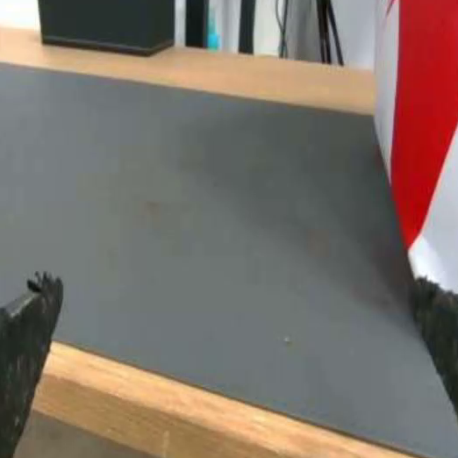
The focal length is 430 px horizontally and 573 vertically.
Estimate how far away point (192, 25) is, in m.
0.898
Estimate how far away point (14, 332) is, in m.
0.102
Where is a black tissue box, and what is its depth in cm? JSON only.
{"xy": [122, 14], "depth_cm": 68.2}
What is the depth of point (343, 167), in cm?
39.5
